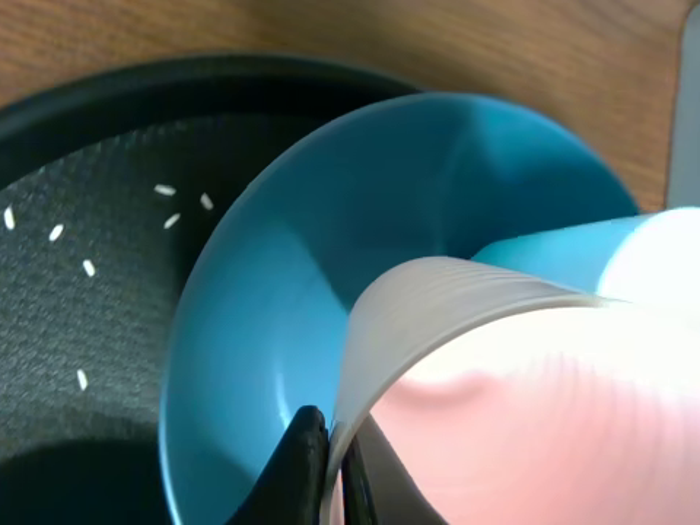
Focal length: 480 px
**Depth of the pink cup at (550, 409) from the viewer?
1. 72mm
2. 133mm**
2

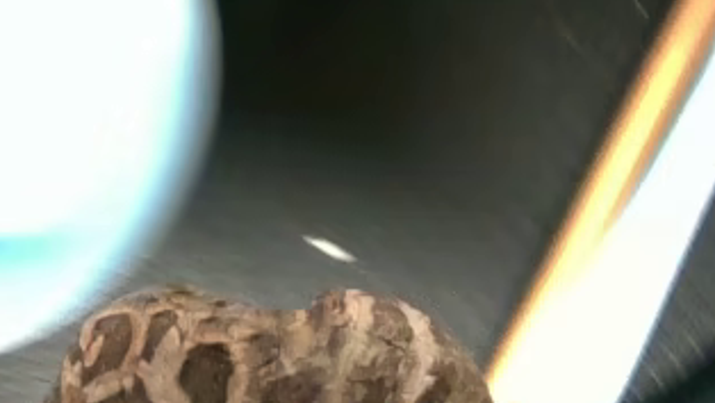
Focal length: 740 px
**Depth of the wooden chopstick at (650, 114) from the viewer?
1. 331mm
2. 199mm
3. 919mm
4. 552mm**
2

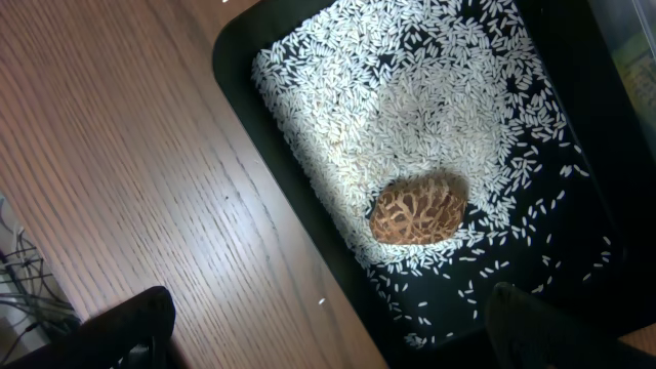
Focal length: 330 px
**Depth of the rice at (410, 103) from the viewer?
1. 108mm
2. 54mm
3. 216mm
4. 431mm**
3

